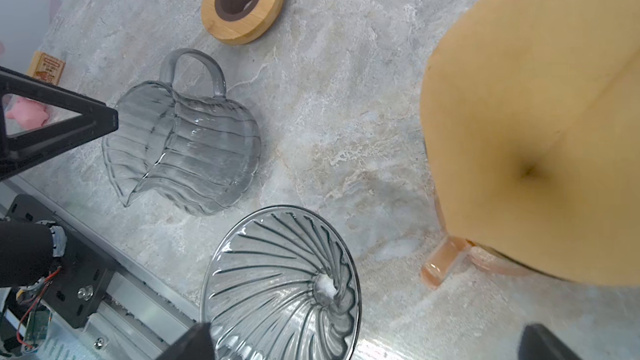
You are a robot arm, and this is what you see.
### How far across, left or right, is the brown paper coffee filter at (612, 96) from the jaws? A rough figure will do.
9 cm right

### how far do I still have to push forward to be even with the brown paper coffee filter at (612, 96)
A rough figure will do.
6 cm

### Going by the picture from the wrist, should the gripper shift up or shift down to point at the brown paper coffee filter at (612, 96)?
Up

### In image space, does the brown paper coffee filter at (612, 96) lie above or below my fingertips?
Above

